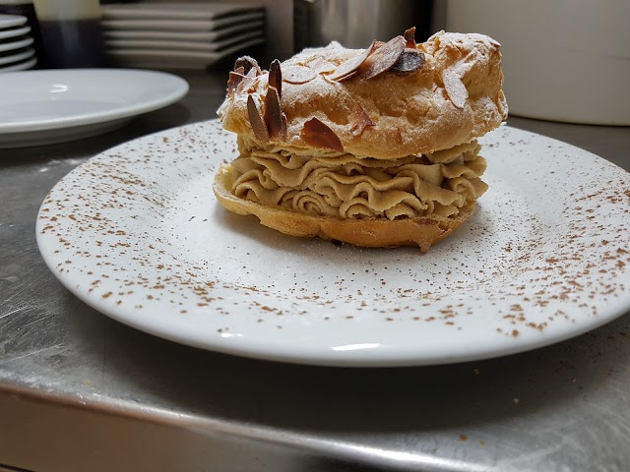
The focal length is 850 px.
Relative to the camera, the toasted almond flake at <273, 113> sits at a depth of 11.8 in.
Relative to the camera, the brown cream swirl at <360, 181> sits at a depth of 12.2 in.
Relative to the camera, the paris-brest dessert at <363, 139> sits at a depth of 11.6 in.
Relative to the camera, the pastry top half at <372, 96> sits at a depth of 11.8 in.
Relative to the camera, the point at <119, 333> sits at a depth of 10.2 in.
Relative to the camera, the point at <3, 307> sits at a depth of 10.8 in.
